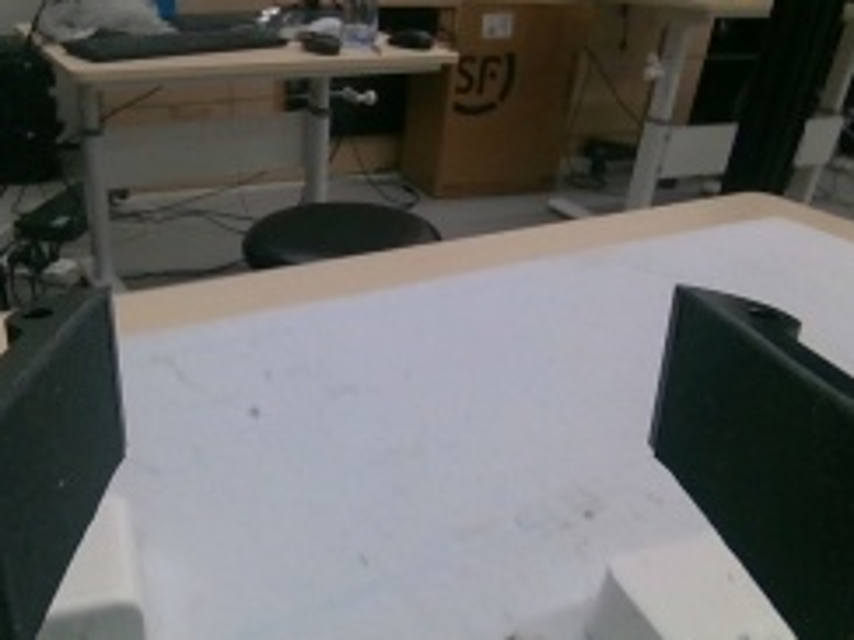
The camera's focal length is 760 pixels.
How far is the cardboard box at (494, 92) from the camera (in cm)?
257.0
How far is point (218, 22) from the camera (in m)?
1.666
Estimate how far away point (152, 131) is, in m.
1.817
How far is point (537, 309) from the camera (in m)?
0.458
